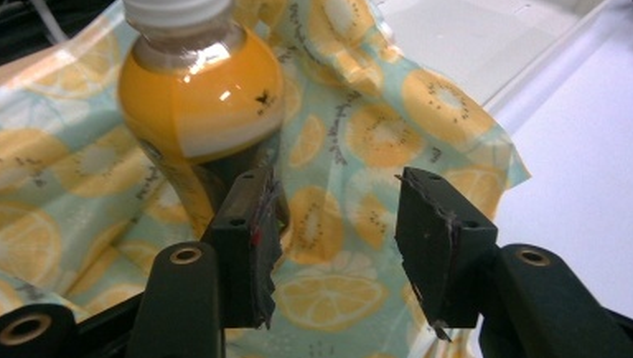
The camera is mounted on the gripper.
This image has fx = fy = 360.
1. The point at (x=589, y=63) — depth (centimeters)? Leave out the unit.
34.9
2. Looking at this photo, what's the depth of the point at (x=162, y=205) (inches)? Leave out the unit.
8.7
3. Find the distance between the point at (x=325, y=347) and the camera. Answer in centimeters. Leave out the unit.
13.5
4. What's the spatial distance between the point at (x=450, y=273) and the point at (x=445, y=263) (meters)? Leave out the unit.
0.002
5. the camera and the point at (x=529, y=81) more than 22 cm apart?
Yes.
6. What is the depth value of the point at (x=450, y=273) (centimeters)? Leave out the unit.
7.6
